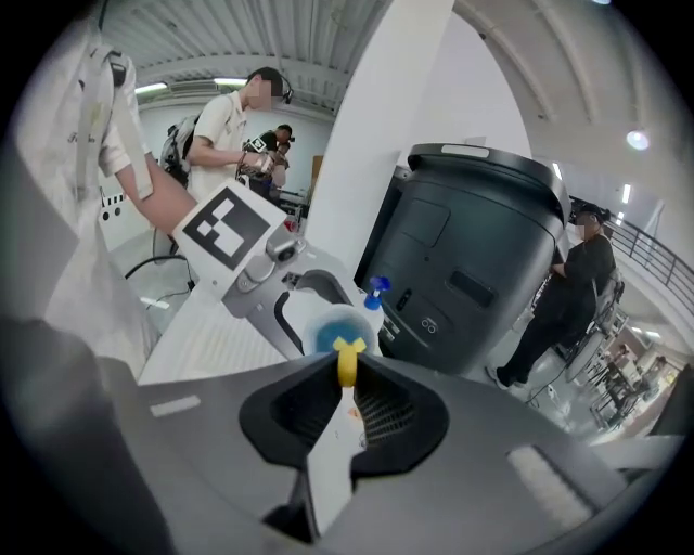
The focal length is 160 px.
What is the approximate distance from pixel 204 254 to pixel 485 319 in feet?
1.68

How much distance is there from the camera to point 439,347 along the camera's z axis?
1.337 ft

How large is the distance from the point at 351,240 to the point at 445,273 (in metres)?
0.35

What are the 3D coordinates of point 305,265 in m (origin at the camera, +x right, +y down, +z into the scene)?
(-0.048, -0.007, 0.170)

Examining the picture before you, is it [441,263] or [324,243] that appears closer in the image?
[441,263]

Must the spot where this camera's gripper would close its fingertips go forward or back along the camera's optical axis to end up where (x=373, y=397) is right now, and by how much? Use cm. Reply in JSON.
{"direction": "back", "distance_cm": 2.1}

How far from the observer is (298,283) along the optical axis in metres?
0.18

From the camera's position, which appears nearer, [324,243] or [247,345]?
[247,345]

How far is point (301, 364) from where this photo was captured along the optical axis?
0.08 m

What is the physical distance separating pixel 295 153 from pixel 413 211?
3.15m

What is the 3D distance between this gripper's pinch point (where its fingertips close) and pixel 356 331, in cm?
6.9

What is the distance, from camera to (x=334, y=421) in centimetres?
22.7

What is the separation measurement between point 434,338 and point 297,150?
348.2 centimetres

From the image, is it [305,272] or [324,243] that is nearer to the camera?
[305,272]

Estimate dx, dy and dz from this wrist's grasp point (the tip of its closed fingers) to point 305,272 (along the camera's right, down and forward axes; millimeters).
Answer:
(-40, -52, 61)

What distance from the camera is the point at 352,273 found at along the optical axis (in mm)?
698

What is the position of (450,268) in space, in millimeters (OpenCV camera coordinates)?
(265, -8, 394)

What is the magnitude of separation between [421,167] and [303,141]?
310.7cm

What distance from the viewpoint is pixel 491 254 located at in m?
0.31

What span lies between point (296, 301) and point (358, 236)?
48.5cm

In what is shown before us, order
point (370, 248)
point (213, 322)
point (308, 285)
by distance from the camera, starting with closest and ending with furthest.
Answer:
point (308, 285), point (213, 322), point (370, 248)

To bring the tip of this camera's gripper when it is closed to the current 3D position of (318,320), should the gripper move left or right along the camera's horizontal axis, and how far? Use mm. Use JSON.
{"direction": "left", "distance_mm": 26}

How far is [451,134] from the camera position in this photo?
113.6 cm

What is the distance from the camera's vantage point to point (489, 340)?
0.33m

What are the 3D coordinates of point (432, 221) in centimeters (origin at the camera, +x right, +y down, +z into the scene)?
(24.1, -14.7, 44.3)

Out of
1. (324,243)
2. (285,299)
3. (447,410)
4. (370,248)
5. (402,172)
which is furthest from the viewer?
(402,172)

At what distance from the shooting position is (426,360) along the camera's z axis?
17.07 inches
